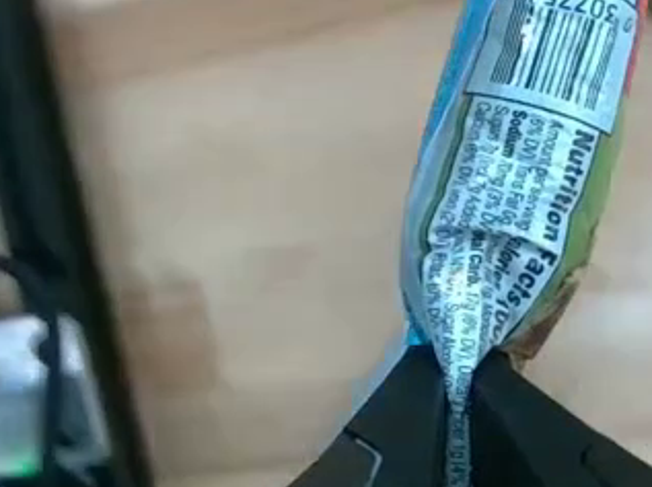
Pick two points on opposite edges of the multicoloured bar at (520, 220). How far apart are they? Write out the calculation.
Real span ≈ 3.0 cm
Edge pixels: (411, 193), (592, 238)
Apparent span = √((592 − 411)² + (238 − 193)²) = 187 px
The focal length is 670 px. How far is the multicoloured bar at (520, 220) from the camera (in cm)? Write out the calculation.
Depth = focal length × real span ÷ apparent span = 670 × 3.0 ÷ 187 = 10.7 cm
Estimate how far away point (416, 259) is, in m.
0.104
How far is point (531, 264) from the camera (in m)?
0.100
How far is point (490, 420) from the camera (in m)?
0.081
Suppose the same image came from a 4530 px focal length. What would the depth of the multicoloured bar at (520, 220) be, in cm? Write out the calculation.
Depth = focal length × real span ÷ apparent span = 4530 × 3.0 ÷ 187 = 72.7 cm
